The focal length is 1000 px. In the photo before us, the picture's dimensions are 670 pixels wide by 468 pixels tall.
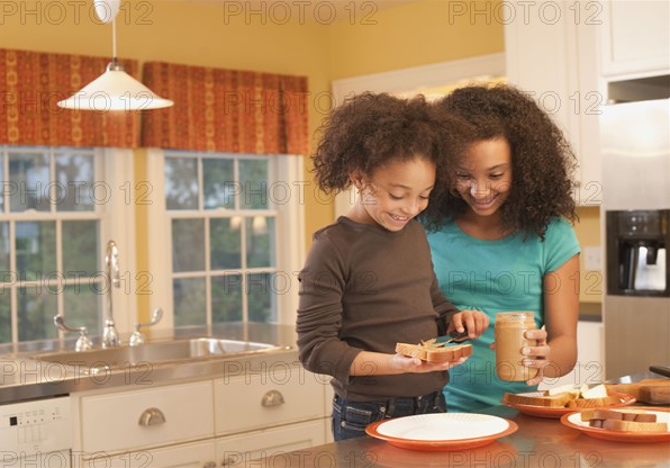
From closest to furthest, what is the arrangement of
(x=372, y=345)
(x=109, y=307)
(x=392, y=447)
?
(x=392, y=447) < (x=372, y=345) < (x=109, y=307)

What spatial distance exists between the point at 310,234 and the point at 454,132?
13.4 ft

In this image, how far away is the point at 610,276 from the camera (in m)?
4.07

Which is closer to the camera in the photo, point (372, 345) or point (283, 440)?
point (372, 345)

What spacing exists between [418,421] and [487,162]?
2.02 feet

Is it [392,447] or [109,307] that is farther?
[109,307]

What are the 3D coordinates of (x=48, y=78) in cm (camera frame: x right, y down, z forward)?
(-138, -75, 483)

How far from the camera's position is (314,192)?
6.04 metres

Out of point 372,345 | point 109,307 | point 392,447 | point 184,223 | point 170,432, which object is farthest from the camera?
point 184,223

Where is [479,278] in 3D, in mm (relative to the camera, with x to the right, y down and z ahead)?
(308, 95, 2137)

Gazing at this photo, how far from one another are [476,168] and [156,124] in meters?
3.40

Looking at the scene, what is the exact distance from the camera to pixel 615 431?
1.61 metres

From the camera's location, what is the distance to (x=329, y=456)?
5.17 feet

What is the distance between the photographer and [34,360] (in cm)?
332

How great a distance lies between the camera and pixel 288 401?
3433 millimetres

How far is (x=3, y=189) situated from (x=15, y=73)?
1.86ft

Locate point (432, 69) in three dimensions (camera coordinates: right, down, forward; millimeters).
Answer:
(544, -921, 5598)

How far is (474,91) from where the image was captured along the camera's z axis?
217 cm

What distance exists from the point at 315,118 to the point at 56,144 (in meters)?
1.79

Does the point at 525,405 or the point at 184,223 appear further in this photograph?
the point at 184,223

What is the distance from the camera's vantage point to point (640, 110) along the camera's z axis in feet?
12.9

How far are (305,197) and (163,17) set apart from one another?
4.46 feet

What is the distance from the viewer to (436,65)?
557 cm
